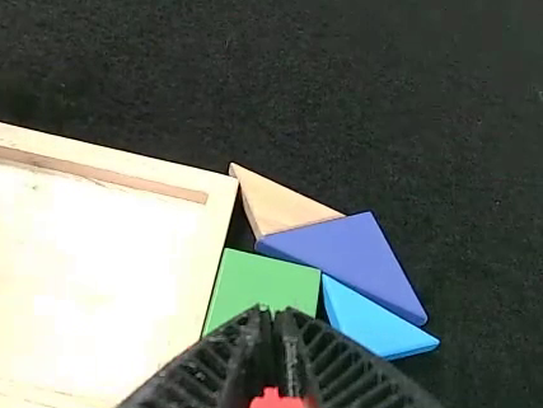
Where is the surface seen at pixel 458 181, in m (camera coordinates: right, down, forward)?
(0.082, -0.010, 0.248)

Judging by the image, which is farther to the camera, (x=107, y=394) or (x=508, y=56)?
(x=508, y=56)

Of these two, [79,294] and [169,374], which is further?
[79,294]

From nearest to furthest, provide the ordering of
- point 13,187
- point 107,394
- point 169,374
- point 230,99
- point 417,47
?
1. point 169,374
2. point 107,394
3. point 13,187
4. point 230,99
5. point 417,47

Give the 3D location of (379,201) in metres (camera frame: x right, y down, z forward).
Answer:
(0.044, -0.001, 0.234)

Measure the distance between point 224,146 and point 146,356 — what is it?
0.299 ft

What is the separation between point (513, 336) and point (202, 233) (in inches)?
4.80

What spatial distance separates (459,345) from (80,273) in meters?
0.134

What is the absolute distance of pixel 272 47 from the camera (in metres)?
0.269

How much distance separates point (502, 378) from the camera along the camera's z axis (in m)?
0.201

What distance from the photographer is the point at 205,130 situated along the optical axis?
23.7cm

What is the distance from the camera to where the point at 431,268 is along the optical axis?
0.221 m

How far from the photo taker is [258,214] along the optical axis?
0.215 metres

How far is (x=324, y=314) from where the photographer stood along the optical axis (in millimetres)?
204

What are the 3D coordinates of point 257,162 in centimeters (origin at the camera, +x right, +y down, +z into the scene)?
(-0.6, -1.7, 23.4)

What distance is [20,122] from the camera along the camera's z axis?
0.223 m

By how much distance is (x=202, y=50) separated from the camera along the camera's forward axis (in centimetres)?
26.0

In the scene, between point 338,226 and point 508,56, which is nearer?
point 338,226

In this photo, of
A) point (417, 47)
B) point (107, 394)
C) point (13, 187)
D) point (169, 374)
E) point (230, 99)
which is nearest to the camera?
point (169, 374)

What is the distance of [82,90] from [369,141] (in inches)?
4.69

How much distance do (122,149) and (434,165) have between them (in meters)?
0.130

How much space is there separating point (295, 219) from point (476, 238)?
0.077m

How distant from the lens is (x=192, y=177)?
0.699 ft
